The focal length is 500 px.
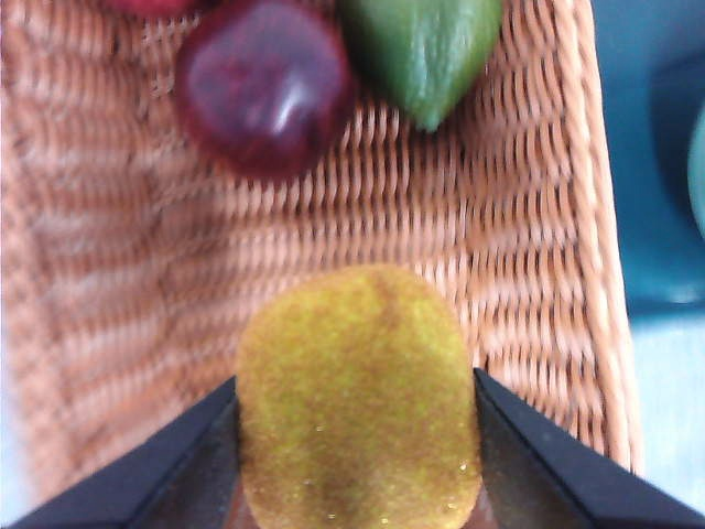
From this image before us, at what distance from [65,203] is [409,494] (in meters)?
0.145

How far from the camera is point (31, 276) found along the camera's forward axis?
156 mm

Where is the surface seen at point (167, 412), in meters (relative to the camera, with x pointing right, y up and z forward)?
(-0.078, -0.060, 0.204)

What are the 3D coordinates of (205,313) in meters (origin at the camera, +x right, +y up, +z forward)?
(-0.065, -0.020, 0.208)

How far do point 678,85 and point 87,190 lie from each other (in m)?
0.250

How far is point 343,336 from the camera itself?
105 mm

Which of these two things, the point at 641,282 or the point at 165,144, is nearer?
the point at 165,144

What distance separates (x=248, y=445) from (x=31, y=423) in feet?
0.297

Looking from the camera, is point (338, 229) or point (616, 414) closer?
point (616, 414)

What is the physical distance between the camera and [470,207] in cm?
20.8

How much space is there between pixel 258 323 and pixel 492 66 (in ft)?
0.437

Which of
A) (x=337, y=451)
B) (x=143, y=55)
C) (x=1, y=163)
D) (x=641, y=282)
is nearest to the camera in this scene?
(x=337, y=451)

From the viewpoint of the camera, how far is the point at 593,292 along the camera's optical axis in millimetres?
159

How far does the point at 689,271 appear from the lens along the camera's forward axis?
22.8 centimetres

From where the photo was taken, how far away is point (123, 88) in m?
0.197

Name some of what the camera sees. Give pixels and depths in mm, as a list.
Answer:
- basket weave [507, 231]: 189 mm
- dark purple fruit [264, 88]: 149 mm
- yellowish fruit [359, 398]: 101 mm
- green fruit [424, 43]: 161 mm

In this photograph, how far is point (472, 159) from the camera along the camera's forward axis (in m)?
0.204

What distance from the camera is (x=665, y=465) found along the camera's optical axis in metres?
0.232
